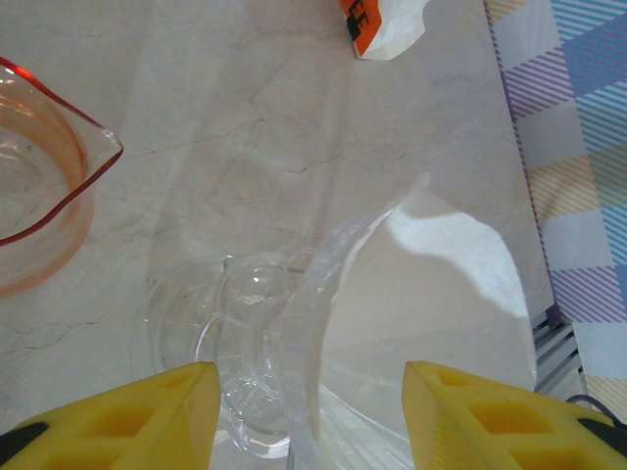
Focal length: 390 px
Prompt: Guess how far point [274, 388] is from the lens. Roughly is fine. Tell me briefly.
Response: That's 11 in.

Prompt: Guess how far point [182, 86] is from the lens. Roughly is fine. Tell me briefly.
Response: That's 11 in.

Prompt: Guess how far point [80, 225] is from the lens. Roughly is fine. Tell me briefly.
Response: That's 9 in.

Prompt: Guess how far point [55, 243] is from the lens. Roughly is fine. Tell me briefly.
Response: That's 8 in.

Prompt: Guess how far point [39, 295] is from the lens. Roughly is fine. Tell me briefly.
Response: That's 8 in.

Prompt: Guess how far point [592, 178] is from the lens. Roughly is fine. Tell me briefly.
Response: That's 23 in.

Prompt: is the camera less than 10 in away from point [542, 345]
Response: Nope.

